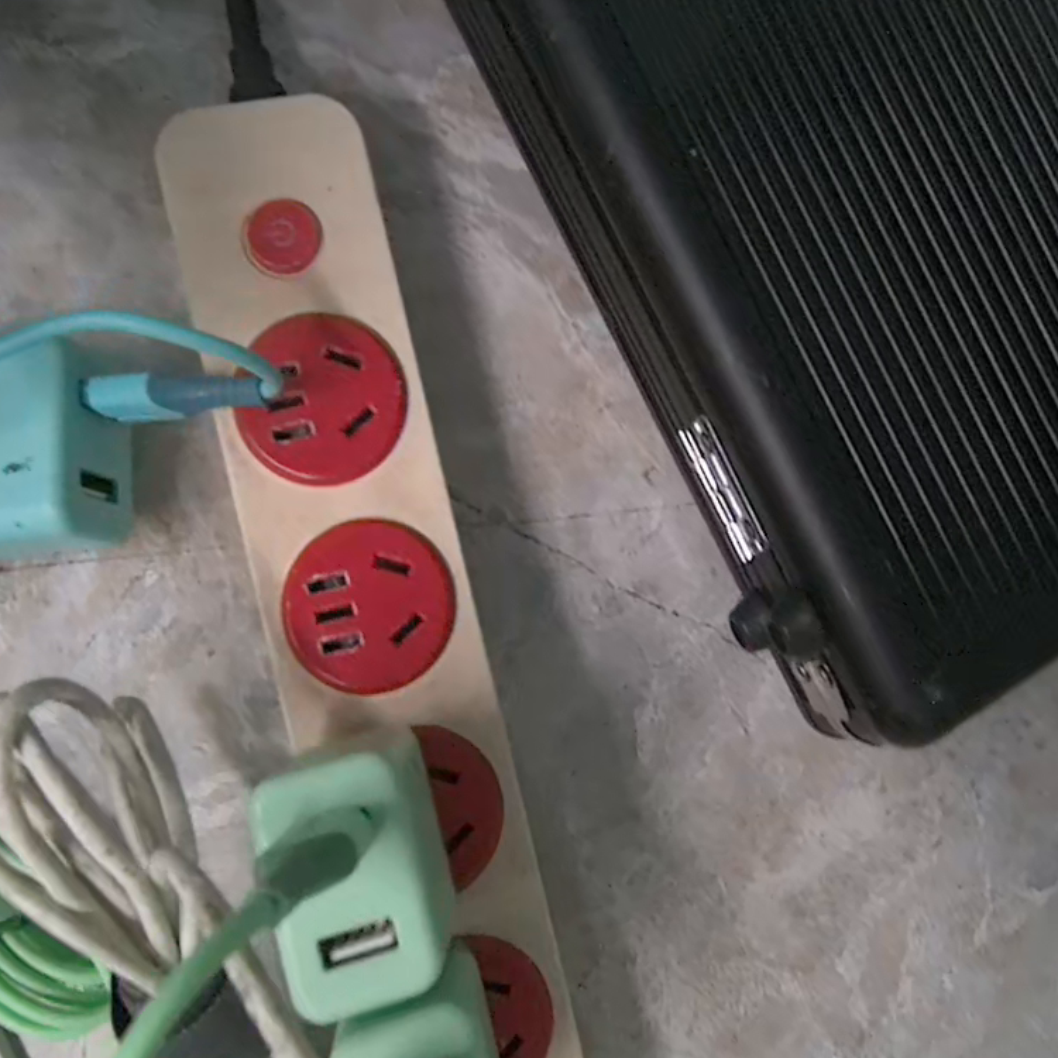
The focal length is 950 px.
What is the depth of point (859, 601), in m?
0.204
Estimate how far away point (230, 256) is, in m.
0.214
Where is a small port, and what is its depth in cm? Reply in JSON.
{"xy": [363, 941], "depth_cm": 16.3}
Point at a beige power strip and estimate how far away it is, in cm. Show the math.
Position in the image: (278, 225)
Endpoints: (282, 699), (484, 650)
Apparent span = √((484 - 282)² + (699 - 650)²) = 208 px
Physical span ≈ 4.5 cm
Distance from the camera = focal length · physical span / apparent span = 950 · 4.5 / 208 = 20.6 cm
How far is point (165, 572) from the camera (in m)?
0.232
